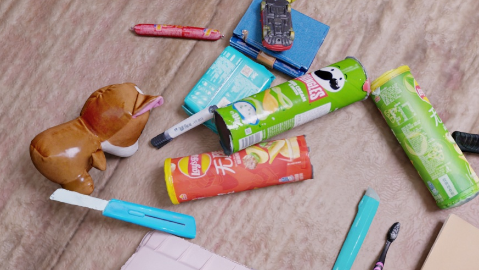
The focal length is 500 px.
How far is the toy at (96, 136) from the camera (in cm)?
75.0
